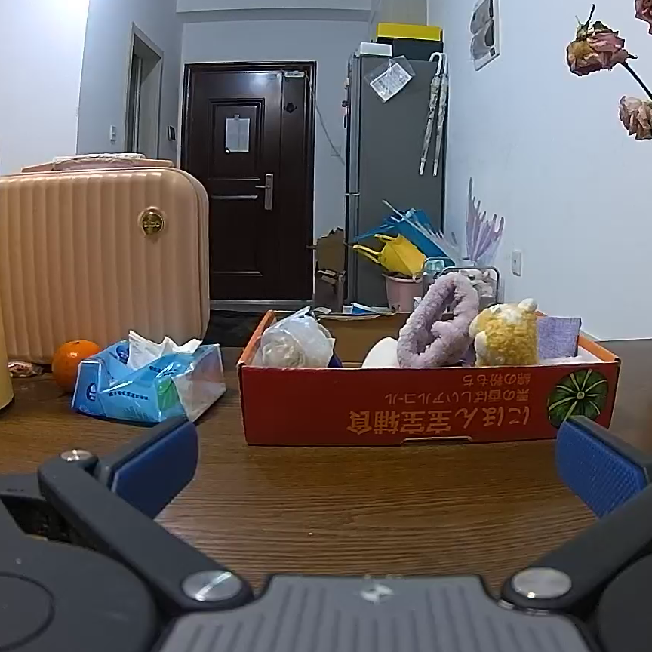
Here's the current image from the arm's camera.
> Suppose a tracker confused the two and placed the yellow plush toy at the blue tissue pack's location. In the image, is its error toward the left or right?
left
> Sorting the image centre and the lilac cloth located at (558, 336) by x ascending, which comes first, the object or the centre?
the centre
> From which side should air be blown at the pink case located at (102, 262) to move it toward the photo's middle, left or right?
left
